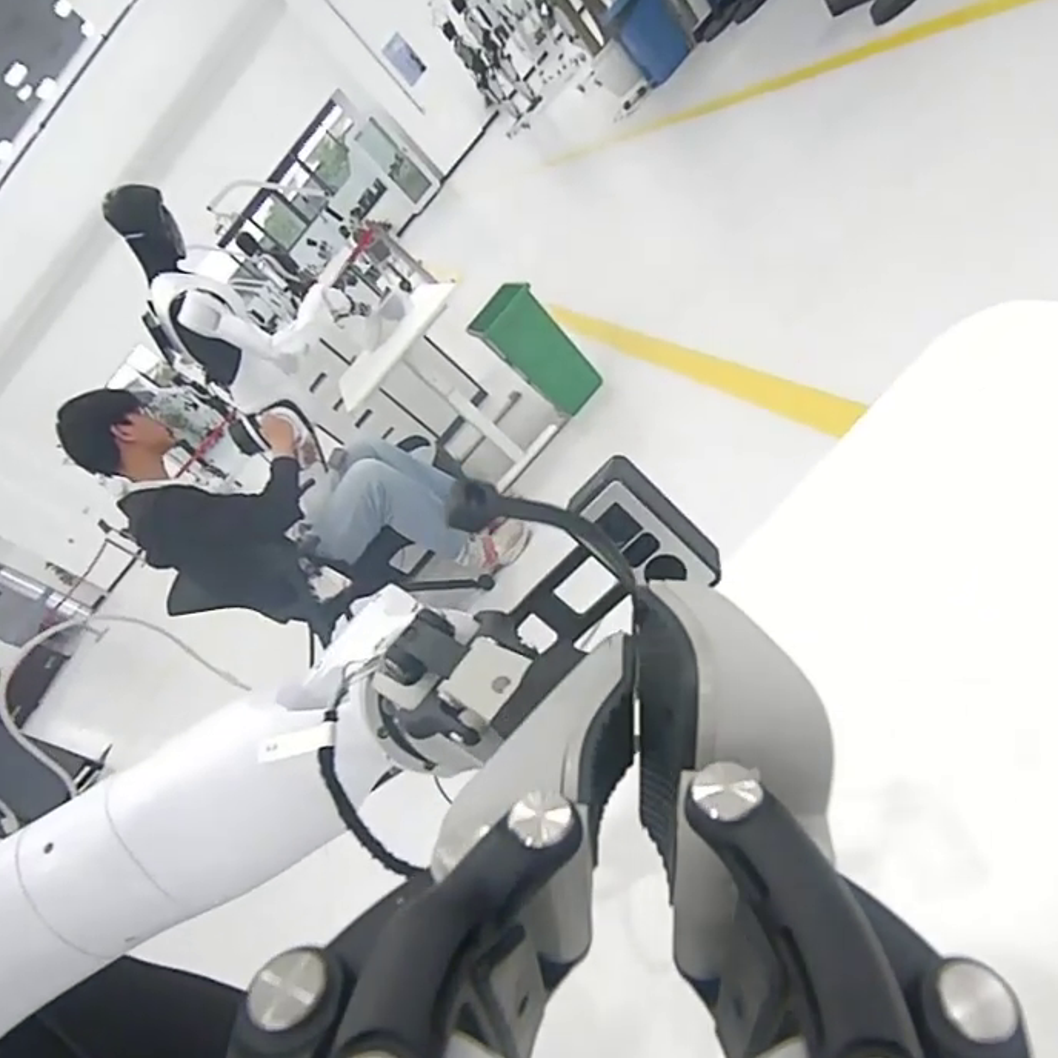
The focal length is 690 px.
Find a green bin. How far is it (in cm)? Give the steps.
Location: (514, 322)
Edges: (490, 301), (593, 393)
Apparent size = sqrt((593 - 490)**2 + (393 - 301)**2) = 138 px
Physical size ~ 48.4 cm
Depth = focal length * physical size / apparent size = 690 * 48.4 / 138 = 242.0 cm
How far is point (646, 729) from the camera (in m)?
0.12
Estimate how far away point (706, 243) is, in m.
2.68
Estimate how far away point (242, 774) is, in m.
0.32
